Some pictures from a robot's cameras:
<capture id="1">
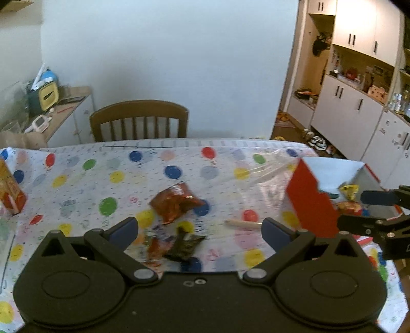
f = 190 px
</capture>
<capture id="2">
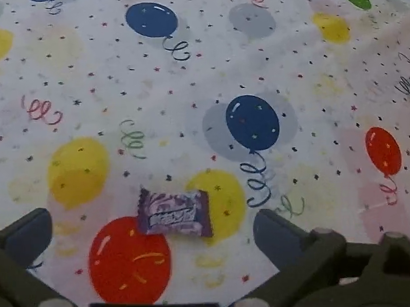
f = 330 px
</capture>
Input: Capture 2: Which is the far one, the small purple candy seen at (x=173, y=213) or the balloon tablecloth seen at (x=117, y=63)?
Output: The balloon tablecloth.
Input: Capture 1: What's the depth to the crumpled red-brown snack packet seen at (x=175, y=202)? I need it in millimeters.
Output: Estimated at 347 mm.
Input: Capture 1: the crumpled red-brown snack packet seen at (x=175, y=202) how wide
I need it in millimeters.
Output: Looks like 80 mm.
